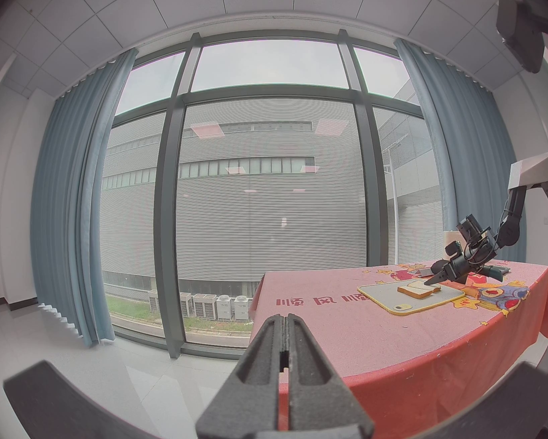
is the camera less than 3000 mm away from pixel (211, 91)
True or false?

True

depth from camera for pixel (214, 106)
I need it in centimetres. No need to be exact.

~124 cm

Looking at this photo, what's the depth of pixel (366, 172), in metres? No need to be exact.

~1.15 m

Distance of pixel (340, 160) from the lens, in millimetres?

~1199 mm

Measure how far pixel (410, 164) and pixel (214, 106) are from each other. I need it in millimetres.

~1650 mm

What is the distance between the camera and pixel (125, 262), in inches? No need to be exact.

~44 in

